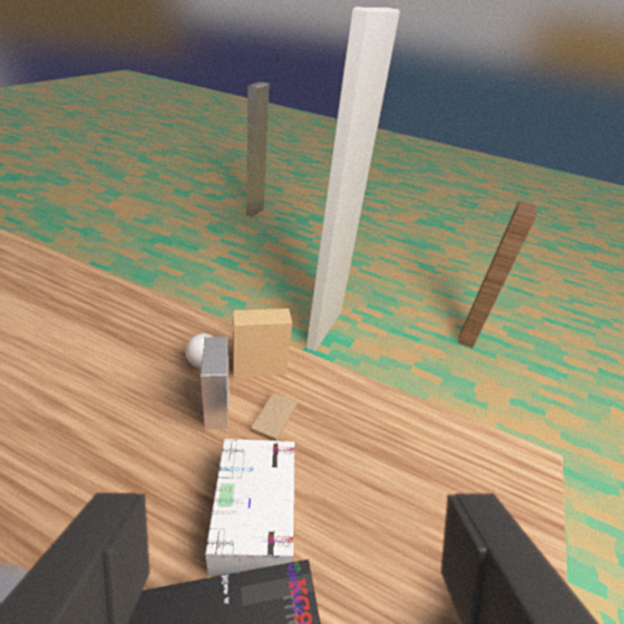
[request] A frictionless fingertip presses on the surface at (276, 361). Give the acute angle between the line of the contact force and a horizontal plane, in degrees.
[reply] about 0°
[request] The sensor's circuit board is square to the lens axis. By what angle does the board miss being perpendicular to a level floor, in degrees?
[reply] about 38°
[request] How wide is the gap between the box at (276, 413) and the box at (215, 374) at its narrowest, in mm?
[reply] about 23mm
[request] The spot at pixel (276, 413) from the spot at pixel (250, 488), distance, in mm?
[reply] about 107mm
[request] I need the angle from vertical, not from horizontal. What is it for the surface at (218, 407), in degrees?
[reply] about 0°
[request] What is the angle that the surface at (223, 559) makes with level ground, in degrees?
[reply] about 90°
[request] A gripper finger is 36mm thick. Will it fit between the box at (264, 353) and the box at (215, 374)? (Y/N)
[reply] N
